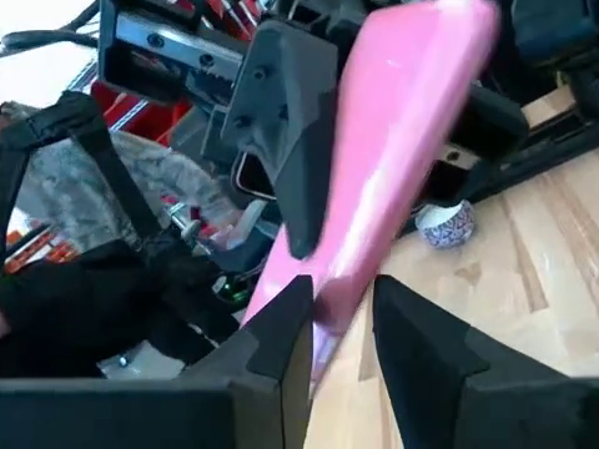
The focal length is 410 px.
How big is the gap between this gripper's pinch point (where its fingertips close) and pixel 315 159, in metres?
0.04

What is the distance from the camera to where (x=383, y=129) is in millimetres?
99

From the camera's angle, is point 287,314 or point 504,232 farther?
point 504,232

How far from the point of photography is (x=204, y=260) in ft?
2.23

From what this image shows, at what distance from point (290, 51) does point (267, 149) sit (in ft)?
0.11

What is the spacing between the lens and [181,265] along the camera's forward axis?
657 millimetres

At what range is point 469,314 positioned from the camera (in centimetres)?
35.4

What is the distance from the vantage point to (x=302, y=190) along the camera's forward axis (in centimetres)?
12.2

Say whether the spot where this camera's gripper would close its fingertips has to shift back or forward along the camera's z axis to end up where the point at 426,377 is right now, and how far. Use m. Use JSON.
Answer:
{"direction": "back", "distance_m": 0.037}

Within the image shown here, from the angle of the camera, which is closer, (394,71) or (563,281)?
(394,71)

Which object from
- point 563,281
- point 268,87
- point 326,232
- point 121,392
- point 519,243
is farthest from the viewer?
point 519,243

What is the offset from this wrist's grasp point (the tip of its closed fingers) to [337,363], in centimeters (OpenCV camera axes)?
(2.7, 12.4, 31.0)

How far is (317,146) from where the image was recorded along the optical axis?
0.405 feet

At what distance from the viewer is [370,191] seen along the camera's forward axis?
3.95 inches

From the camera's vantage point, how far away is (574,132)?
422mm

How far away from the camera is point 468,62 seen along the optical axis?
85 mm

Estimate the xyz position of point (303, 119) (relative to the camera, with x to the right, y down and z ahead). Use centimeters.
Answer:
(0.1, -3.2, 12.5)

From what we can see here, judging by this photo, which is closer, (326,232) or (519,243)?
(326,232)

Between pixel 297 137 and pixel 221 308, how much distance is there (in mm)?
604

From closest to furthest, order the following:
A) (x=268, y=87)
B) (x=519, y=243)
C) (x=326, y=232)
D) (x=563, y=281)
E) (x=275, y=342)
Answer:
(x=275, y=342) < (x=326, y=232) < (x=268, y=87) < (x=563, y=281) < (x=519, y=243)

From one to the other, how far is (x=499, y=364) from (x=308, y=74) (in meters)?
0.10

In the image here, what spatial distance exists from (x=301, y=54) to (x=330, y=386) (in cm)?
34.1

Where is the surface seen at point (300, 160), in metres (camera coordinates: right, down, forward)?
(0.000, -0.019, 0.124)

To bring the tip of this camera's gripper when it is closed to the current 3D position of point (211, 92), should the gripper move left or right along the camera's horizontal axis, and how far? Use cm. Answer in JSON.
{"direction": "left", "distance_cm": 5.1}

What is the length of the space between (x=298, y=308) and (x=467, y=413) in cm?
3.6

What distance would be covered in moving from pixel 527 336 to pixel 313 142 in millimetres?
268

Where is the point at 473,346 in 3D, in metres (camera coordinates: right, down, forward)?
(0.029, 0.020, 0.067)
